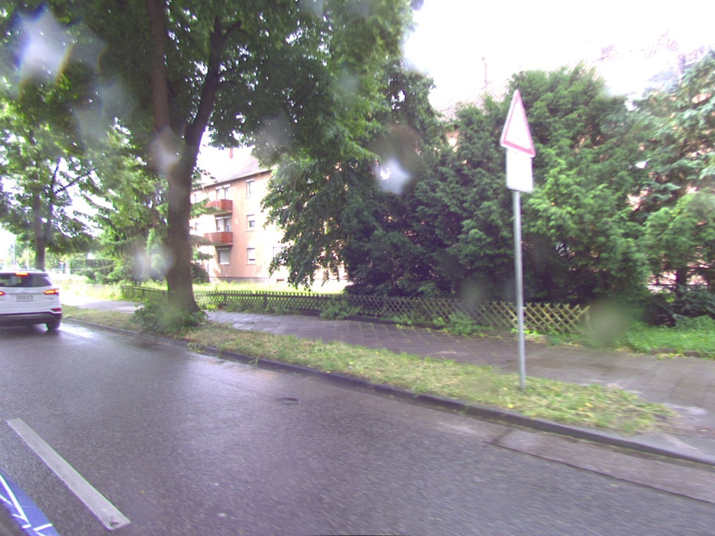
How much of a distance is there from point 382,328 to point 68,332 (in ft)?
26.9

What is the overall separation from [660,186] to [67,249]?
75.2 ft

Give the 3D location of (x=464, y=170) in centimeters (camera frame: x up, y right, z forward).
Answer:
(258, 293, 1211)

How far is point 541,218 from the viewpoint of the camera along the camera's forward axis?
29.3ft

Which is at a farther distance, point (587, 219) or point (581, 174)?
point (581, 174)

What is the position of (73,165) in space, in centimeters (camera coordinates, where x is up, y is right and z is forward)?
(507, -1445, 2274)

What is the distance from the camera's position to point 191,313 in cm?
1086

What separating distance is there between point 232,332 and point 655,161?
32.5ft

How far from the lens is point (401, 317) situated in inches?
456

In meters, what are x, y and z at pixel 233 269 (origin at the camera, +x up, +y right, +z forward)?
(-0.14, -10.87, 39.18)

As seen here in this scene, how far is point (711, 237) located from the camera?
8335mm

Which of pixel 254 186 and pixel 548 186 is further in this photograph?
pixel 254 186

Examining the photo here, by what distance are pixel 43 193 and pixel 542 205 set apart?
20575mm

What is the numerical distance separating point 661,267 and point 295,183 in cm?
1324

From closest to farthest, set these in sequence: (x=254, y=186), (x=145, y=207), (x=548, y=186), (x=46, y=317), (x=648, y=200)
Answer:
(x=548, y=186), (x=648, y=200), (x=46, y=317), (x=145, y=207), (x=254, y=186)

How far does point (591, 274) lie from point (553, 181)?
2709 millimetres

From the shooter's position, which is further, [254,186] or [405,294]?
[254,186]

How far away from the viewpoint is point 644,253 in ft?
25.5

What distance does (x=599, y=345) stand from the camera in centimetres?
782

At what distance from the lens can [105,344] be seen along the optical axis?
9833 mm

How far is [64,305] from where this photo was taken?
1130cm

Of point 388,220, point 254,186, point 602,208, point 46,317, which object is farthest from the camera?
point 254,186

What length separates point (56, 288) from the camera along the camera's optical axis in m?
11.2
